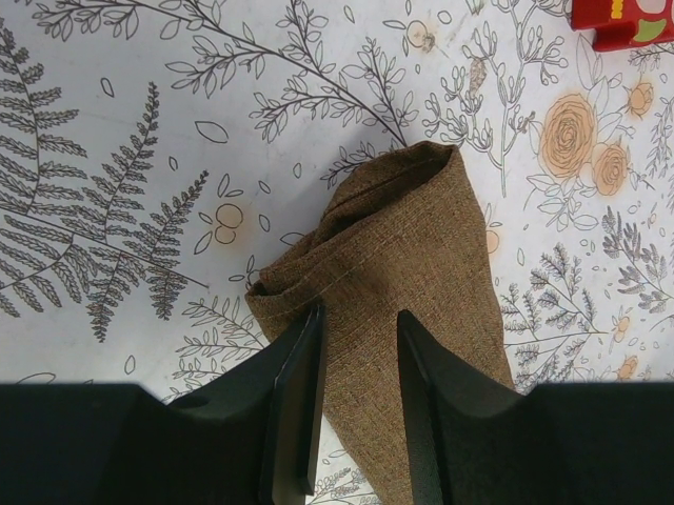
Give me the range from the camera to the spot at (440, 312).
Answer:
It's about 16.2 cm away.
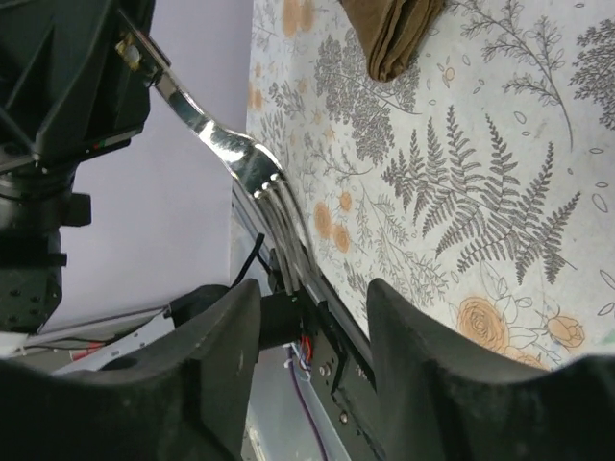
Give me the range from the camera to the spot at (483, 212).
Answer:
It's about 24.6 cm away.
